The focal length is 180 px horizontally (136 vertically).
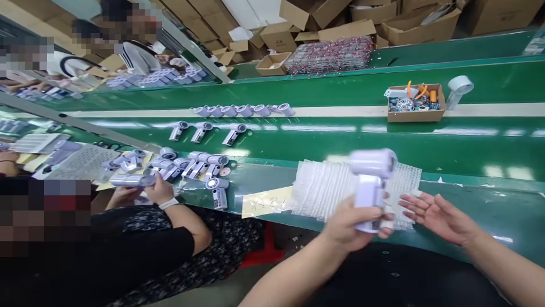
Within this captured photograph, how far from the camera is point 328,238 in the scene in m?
0.248

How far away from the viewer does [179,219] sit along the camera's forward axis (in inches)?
29.99

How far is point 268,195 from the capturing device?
724mm

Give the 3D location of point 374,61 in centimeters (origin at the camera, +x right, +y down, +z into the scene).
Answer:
(54.0, -66.6, 87.4)

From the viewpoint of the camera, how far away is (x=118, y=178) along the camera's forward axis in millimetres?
899

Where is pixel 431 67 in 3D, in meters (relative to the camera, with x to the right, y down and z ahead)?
(0.735, -0.551, 0.680)

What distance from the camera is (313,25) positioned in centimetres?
204.5

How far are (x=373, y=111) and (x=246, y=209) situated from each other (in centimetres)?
71.5

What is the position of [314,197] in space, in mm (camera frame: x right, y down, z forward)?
(122, 172, 526)

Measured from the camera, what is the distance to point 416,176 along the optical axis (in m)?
0.474

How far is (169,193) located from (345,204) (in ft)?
2.466

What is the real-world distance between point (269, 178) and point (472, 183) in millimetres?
732

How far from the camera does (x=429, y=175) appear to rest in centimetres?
46.0

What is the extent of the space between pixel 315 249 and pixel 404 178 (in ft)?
1.357

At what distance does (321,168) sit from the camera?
0.555m

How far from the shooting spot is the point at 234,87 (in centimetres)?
148.5
